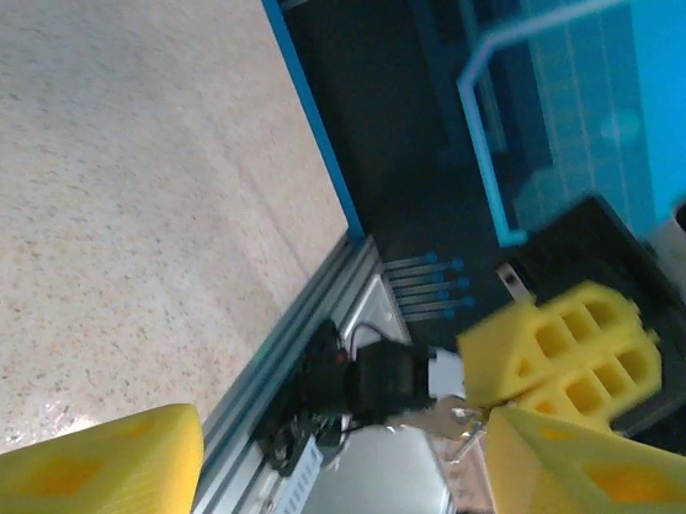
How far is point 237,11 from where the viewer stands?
0.560 metres

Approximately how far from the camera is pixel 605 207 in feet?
0.601

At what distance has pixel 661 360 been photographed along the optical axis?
6.16 inches

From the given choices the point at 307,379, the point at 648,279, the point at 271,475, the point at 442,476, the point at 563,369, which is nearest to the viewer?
the point at 563,369

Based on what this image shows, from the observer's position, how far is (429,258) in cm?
78.6

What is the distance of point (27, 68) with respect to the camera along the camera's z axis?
32.4 centimetres

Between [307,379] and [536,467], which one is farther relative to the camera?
[307,379]

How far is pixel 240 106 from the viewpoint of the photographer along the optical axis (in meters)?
0.537

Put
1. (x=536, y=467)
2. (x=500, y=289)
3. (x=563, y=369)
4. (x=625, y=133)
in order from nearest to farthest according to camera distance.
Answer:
(x=536, y=467)
(x=563, y=369)
(x=625, y=133)
(x=500, y=289)

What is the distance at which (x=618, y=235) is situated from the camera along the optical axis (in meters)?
0.179

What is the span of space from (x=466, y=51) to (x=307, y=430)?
511mm

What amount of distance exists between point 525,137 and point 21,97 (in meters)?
0.573

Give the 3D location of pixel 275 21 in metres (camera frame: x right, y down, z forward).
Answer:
(-0.093, -0.323, 0.650)

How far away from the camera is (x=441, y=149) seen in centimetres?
69.3

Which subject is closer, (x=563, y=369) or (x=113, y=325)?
(x=563, y=369)

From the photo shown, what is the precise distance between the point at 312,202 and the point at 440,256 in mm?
248

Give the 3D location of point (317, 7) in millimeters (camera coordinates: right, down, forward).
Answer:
(-36, -344, 656)

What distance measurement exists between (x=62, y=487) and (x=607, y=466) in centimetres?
8.1

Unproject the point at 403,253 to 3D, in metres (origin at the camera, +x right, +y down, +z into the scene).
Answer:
(0.100, -0.005, 0.797)

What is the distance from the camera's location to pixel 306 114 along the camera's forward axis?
0.670 meters

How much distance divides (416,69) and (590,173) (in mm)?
273

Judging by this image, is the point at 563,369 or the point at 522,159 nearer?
the point at 563,369

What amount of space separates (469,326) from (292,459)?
430 mm
